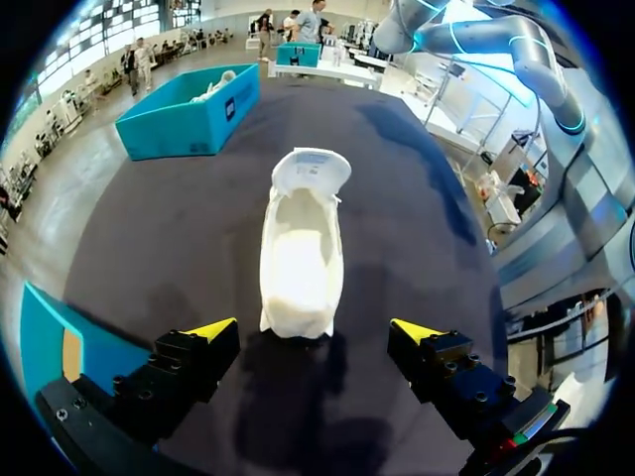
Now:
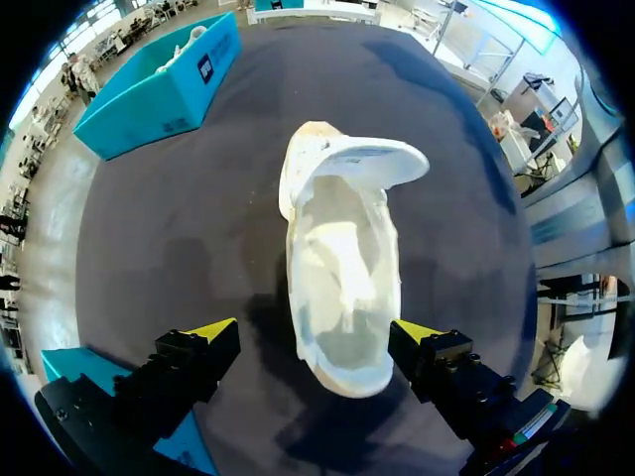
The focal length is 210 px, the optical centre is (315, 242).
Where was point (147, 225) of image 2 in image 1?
[160, 217]
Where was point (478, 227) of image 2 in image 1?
[434, 251]
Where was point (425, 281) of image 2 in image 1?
[379, 287]
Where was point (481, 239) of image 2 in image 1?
[437, 261]
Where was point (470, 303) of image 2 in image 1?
[426, 313]
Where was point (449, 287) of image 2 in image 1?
[404, 295]
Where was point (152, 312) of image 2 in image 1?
[146, 283]
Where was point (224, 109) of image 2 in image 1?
[237, 145]
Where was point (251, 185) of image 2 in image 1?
[249, 202]
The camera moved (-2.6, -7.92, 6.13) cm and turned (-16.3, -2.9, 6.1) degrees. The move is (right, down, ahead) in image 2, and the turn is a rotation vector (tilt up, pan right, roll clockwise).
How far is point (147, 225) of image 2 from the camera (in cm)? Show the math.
Match in image 1: (160, 217)
Lens distortion: too large to triangulate
Estimated depth ~ 24.2 cm
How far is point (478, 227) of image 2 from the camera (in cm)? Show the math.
Match in image 1: (434, 251)
Lens distortion: too large to triangulate
Estimated depth ~ 26.0 cm
